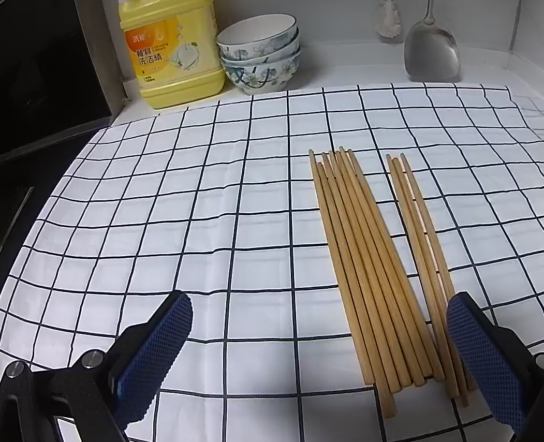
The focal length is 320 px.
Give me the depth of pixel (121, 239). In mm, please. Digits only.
285

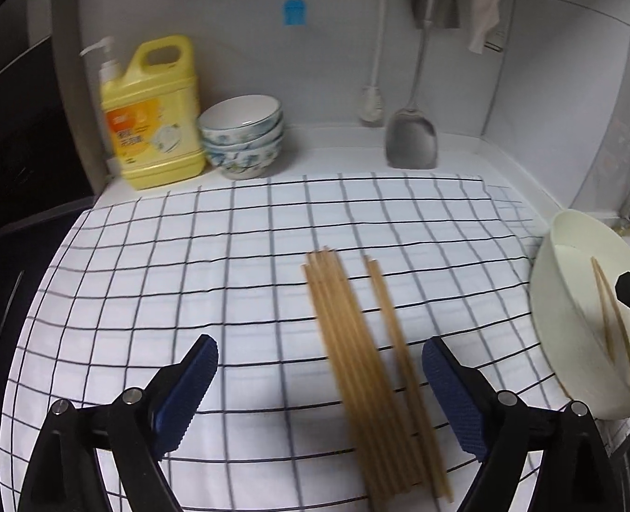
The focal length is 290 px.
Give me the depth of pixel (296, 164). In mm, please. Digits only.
430

